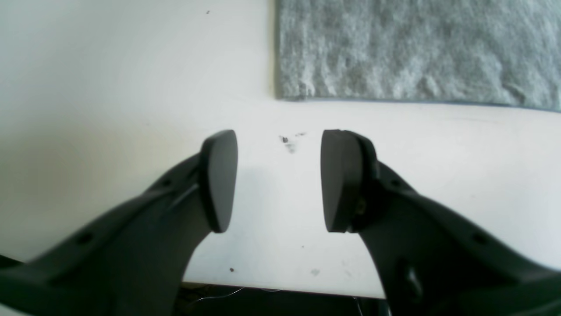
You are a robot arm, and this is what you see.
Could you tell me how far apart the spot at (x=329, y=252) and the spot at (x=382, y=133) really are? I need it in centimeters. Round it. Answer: 9 centimeters.
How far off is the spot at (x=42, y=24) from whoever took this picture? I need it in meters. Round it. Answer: 0.21 meters.
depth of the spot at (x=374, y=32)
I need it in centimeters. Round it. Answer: 17 centimeters.
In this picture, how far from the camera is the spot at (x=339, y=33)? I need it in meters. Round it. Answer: 0.17 meters.
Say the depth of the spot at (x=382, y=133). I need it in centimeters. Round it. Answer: 16 centimeters.
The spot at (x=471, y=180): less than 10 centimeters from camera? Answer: No.
